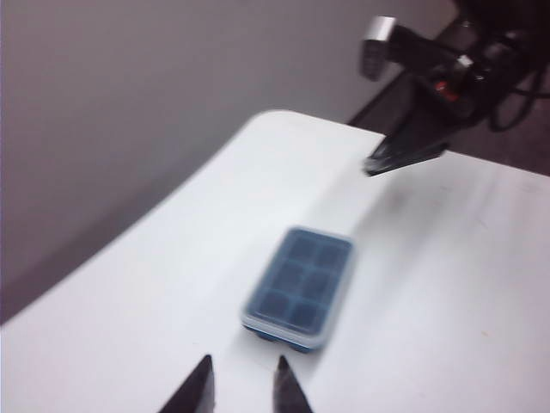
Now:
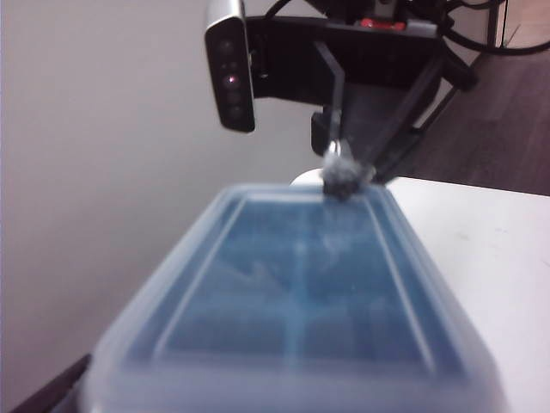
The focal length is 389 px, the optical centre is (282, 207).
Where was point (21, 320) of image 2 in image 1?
out of view
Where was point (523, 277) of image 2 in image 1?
[459, 233]
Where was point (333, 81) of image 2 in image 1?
moved
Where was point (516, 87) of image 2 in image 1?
hidden
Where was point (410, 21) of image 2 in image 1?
moved
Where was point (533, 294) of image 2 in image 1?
[465, 250]
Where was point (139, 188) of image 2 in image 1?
[81, 107]
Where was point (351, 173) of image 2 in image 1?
moved
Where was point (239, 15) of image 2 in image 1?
moved
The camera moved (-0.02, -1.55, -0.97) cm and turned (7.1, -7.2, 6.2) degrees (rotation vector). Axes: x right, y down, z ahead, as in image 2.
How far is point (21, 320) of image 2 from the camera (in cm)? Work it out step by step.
In image 1: out of view, so can't triangulate
Estimated depth ≈ 54.9 cm
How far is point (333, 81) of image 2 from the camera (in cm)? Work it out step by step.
In image 1: it moved, so can't triangulate
Estimated depth ≈ 17.2 cm
